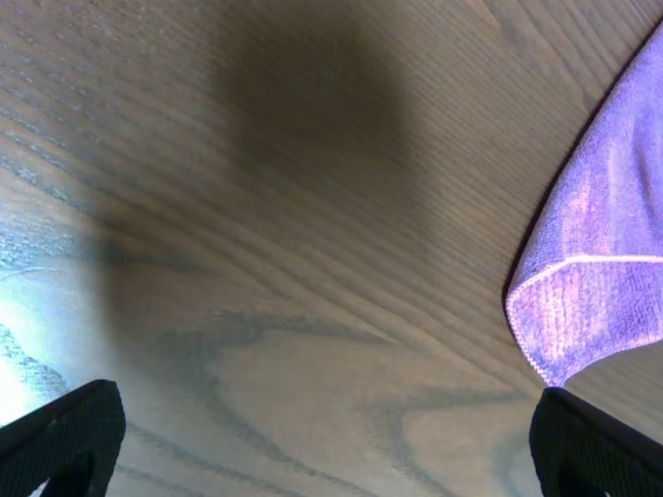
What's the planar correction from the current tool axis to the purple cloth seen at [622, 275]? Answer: 8.0in to the right; 3.1in down.
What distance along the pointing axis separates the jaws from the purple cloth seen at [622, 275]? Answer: 7.6in.
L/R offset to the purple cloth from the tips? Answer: 8.0in to the right.
